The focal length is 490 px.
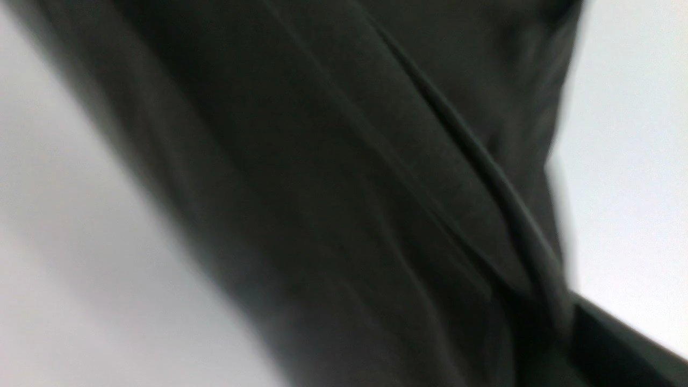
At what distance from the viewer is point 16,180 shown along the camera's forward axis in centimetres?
22.9

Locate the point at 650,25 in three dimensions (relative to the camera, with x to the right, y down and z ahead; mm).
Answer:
(214, -122, 339)

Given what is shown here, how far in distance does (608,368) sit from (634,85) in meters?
0.32

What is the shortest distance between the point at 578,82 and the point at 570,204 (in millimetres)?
82

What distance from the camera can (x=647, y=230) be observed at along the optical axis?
0.37 metres

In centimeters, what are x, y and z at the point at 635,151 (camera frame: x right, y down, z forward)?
(21.1, -3.6, 35.2)

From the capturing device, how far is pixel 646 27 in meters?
0.34

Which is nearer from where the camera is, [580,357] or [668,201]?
[580,357]

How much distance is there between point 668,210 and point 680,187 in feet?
0.06

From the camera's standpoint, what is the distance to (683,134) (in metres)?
0.36

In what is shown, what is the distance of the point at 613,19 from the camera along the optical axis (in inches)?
13.02

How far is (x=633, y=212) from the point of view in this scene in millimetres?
361

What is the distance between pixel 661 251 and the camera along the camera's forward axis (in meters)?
0.37

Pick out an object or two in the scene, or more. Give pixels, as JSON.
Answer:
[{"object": "shirt", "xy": [350, 188]}]

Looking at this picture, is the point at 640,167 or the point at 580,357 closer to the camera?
the point at 580,357

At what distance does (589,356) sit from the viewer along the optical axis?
0.300ft

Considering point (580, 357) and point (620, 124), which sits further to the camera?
point (620, 124)

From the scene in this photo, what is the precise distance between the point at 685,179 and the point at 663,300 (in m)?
0.09
